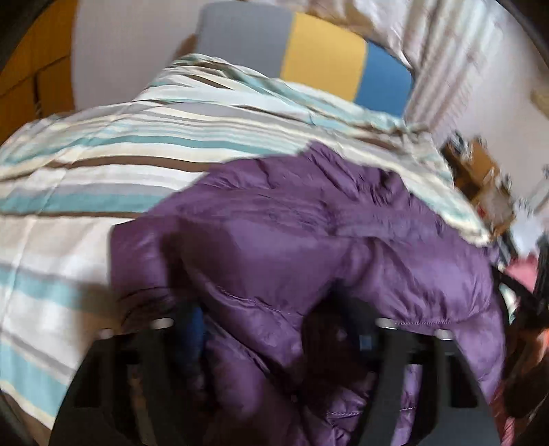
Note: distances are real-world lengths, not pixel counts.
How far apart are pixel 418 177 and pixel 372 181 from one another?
0.267m

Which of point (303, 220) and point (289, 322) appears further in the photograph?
point (303, 220)

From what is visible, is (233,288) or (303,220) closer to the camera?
(233,288)

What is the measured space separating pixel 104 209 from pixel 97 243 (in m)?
0.042

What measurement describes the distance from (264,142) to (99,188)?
241 millimetres

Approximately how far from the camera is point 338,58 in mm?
708

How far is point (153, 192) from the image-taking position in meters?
0.193

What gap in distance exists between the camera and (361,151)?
0.401 metres

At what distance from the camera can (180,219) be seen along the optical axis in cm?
15.4

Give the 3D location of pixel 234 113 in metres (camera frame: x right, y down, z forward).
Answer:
(-0.077, -0.219, 0.349)

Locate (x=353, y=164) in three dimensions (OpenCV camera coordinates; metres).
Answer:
(0.121, -0.100, 0.300)

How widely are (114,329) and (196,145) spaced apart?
0.796 ft

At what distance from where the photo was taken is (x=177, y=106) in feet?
1.014

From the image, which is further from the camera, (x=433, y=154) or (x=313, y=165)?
(x=433, y=154)

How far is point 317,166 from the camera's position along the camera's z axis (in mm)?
272

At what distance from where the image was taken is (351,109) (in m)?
0.863

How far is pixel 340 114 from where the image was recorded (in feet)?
2.738

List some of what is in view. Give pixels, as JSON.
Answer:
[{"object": "purple quilted puffer jacket", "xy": [309, 240]}]
